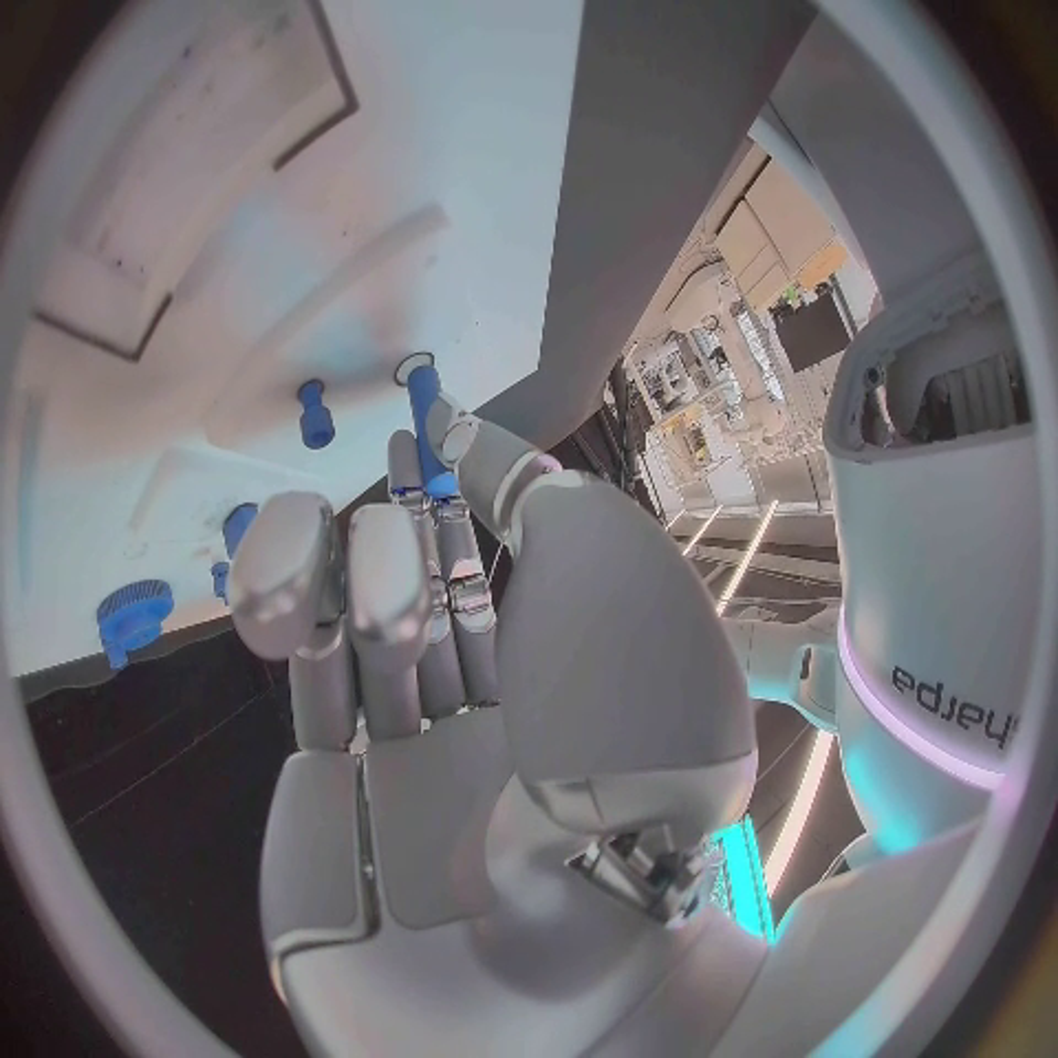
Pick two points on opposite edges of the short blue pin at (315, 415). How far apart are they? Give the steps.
Physical size ≈ 2.3 cm
Edges: (313, 379), (318, 448)
Size in pixels = √((318 - 313)² + (448 - 379)²) = 69 px
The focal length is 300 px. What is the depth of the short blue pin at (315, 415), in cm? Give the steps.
Distance = focal length × physical size / size in pixels = 300 × 2.3 / 69 = 10.0 cm
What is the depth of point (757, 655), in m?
0.31
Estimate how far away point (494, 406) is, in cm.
25.6
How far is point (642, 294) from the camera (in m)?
0.21
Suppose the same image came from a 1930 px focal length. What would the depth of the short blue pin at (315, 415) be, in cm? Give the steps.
Distance = focal length × physical size / size in pixels = 1930 × 2.3 / 69 = 64.3 cm
